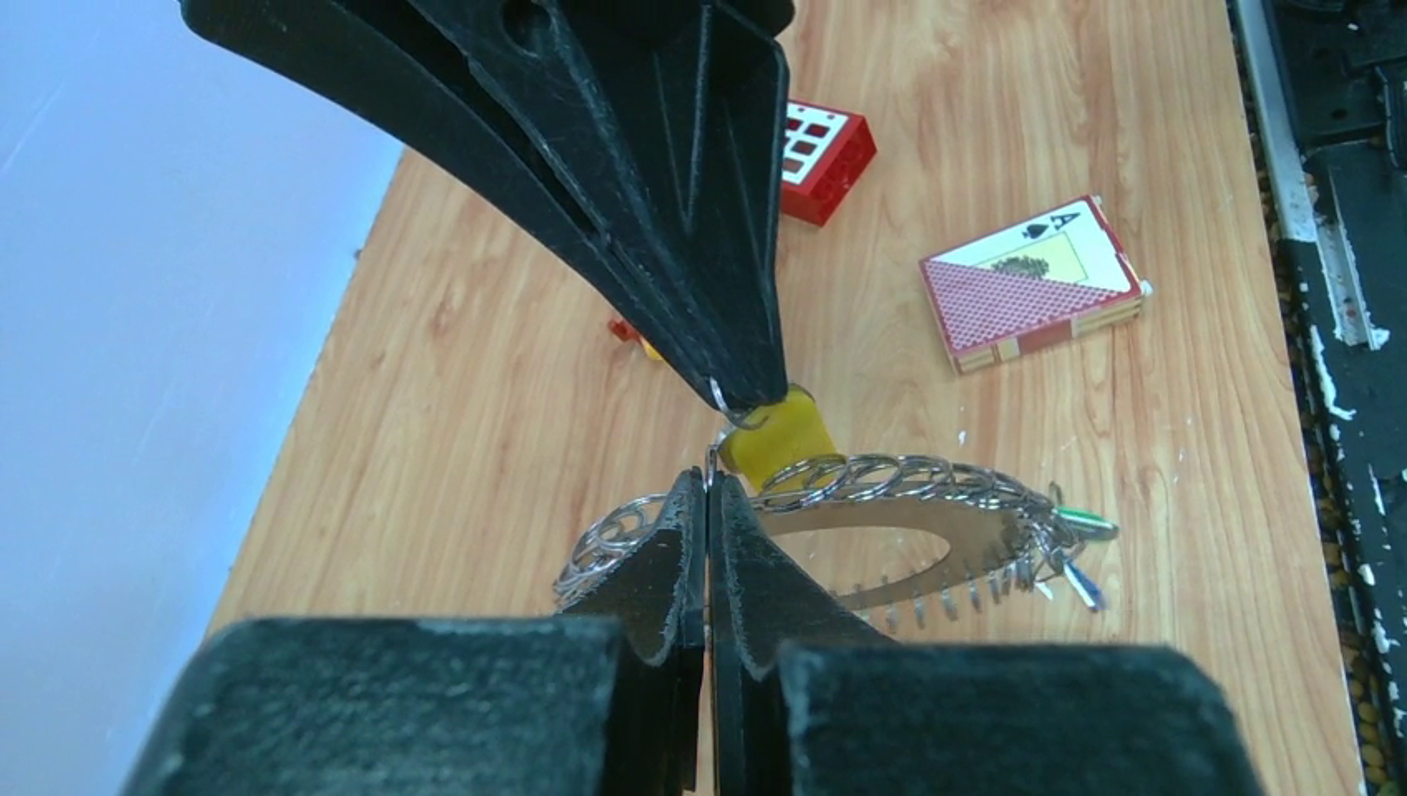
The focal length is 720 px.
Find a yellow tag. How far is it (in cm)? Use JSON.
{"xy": [783, 438], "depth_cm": 15.2}
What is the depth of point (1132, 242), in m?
0.363
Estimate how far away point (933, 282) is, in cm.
38.0
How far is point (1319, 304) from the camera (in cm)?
31.4
